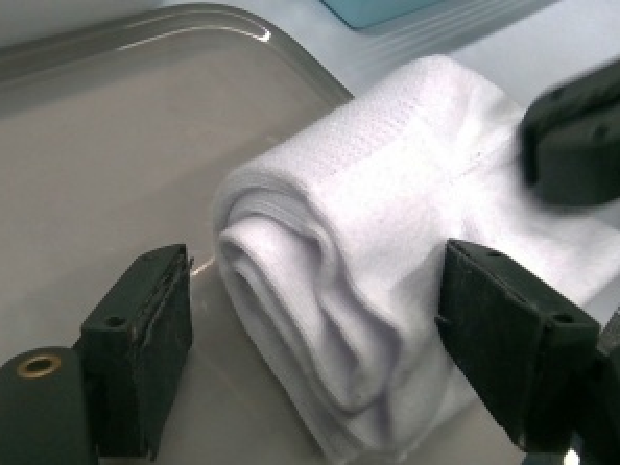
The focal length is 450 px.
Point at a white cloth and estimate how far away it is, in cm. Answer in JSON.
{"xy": [341, 211], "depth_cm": 8.6}
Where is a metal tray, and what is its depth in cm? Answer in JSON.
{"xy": [30, 159], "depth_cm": 12.1}
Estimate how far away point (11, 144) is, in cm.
12.1
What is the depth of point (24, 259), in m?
0.108
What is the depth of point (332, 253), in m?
0.081
